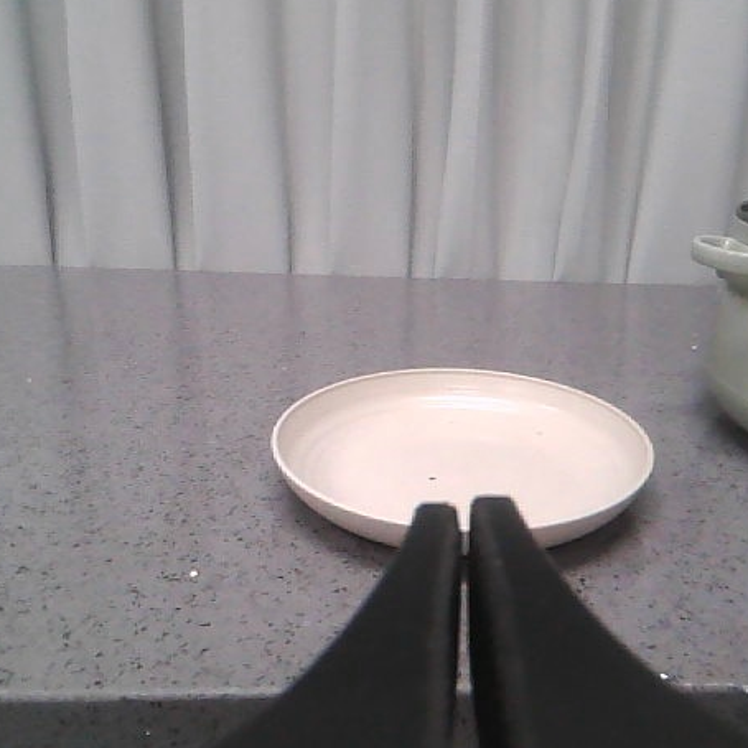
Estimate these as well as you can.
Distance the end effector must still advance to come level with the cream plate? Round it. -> 11 inches
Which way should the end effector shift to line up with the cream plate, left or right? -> left
